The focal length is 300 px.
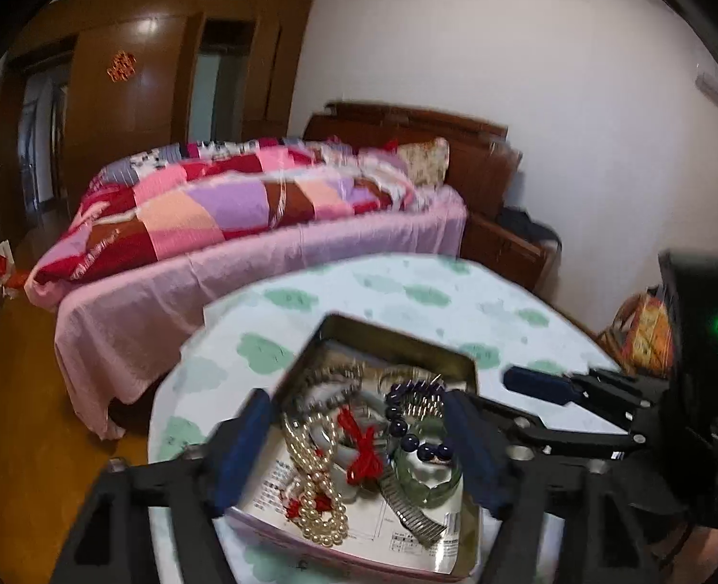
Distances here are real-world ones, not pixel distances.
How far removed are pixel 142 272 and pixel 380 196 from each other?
3.360 feet

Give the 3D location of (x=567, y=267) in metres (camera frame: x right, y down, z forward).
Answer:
(1.351, -0.188, 1.567)

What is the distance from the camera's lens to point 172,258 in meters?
0.66

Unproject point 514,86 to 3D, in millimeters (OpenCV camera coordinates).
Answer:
(1045, -1417, 1420)

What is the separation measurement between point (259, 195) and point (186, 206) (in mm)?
243

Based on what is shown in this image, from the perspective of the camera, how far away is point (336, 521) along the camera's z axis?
140mm

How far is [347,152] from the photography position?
6.546 feet

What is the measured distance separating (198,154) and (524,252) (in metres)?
2.06

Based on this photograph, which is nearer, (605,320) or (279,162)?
(279,162)

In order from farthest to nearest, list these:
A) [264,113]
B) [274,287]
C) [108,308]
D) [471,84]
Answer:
1. [264,113]
2. [471,84]
3. [108,308]
4. [274,287]

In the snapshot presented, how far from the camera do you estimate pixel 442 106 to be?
6.059ft

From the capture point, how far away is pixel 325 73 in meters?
2.54

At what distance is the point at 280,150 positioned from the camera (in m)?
1.24

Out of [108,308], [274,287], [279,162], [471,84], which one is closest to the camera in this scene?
[274,287]

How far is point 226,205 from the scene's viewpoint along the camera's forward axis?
2.560 feet

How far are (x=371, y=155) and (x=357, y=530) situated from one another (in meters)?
1.77

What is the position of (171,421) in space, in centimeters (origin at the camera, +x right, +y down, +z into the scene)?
(-15.0, 9.9, 18.2)

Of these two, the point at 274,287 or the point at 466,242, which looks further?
the point at 466,242

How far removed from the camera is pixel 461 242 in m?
1.69

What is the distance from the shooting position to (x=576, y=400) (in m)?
0.13

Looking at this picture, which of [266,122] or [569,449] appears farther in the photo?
[266,122]

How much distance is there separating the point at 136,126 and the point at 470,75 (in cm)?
296.1

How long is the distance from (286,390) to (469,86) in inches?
90.46
